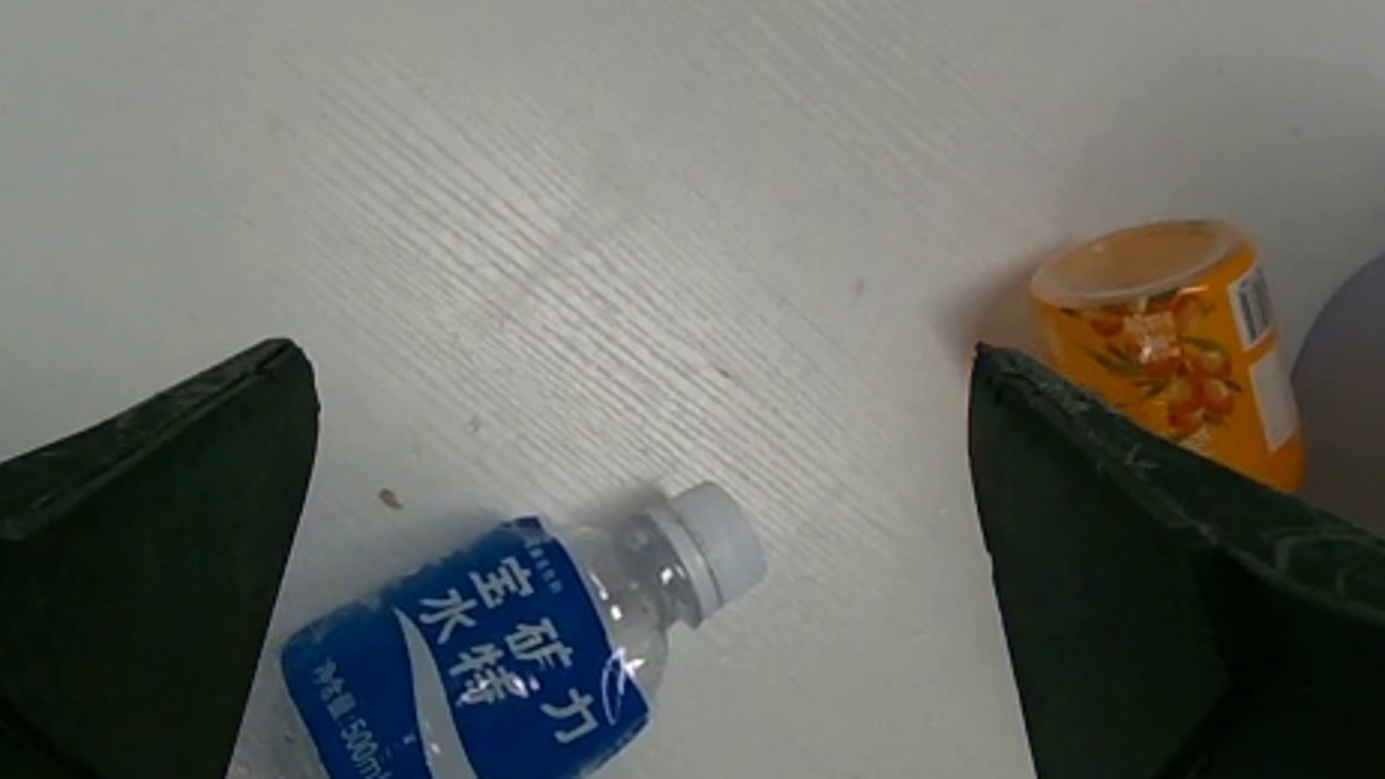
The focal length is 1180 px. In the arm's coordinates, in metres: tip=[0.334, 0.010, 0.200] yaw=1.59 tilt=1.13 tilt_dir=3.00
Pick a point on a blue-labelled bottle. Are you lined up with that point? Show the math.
Blue-labelled bottle: pixel (478, 684)
Where the gripper would land, going straight down: (442, 436)
Gap right in the picture ≈ 0.002 m
Gap up in the picture ≈ -0.056 m
Picture right, in the arm's axes = (cos(yaw), sin(yaw)) = (cos(1.59), sin(1.59)) = (-0.019, 1.000)
Picture up, in the arm's axes = (-sin(yaw), cos(yaw)) = (-1.000, -0.019)
Move = gap right × picture right + gap up × picture up = 0.002 × (-0.019, 1.000) + (-0.056) × (-1.000, -0.019) = (0.056, 0.003) m
Goal = tip + move = (0.334, 0.010) + (0.056, 0.003) = (0.390, 0.013) m
Distance to move = √(0.056² + 0.003²) = 0.056 m
Lined up (within 0.02 m)? 0.056 ≥ 0.02, so no
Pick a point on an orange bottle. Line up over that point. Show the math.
Orange bottle: pixel (1158, 316)
Where the gripper would land, going straight down: (442, 436)
Gap right in the picture ≈ 0.174 m
Gap up in the picture ≈ 0.031 m
Picture right, in the arm's axes = (cos(yaw), sin(yaw)) = (cos(1.59), sin(1.59)) = (-0.019, 1.000)
Picture up, in the arm's axes = (-sin(yaw), cos(yaw)) = (-1.000, -0.019)
Move = gap right × picture right + gap up × picture up = 0.174 × (-0.019, 1.000) + 0.031 × (-1.000, -0.019) = (-0.034, 0.173) m
Goal = tip + move = (0.334, 0.010) + (-0.034, 0.173) = (0.300, 0.183) m
Distance to move = √((-0.034)² + 0.173²) = 0.176 m
Lined up to begin with (within 0.02 m)? 0.176 ≥ 0.02, so no
